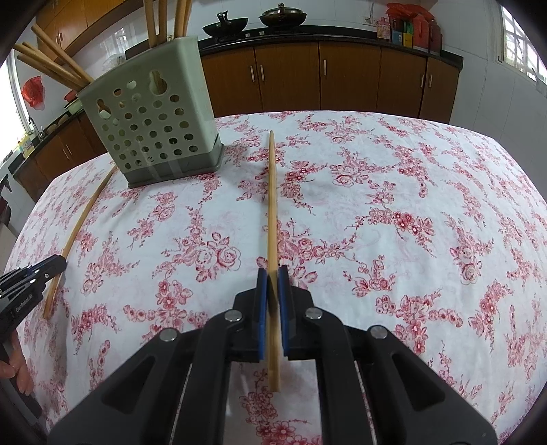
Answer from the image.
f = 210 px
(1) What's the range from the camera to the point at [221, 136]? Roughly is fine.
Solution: 27 centimetres
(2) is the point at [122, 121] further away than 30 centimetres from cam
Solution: no
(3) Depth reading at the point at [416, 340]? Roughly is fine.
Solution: 9 centimetres
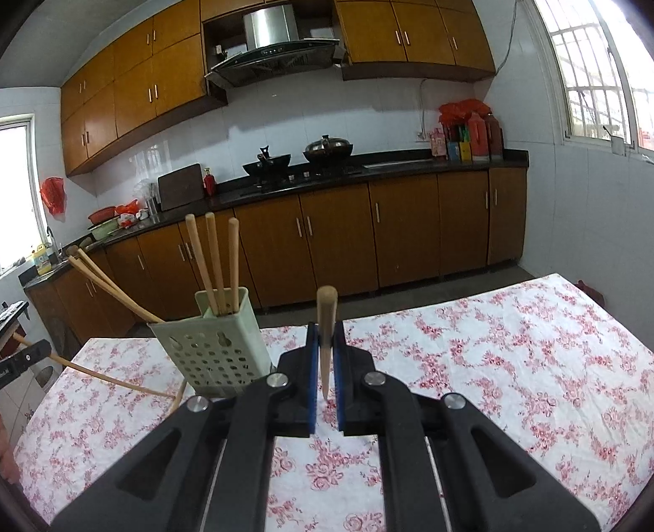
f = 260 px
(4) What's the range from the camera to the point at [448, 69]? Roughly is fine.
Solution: 128 centimetres
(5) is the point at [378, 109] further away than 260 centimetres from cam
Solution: no
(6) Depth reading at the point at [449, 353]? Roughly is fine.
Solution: 33 centimetres
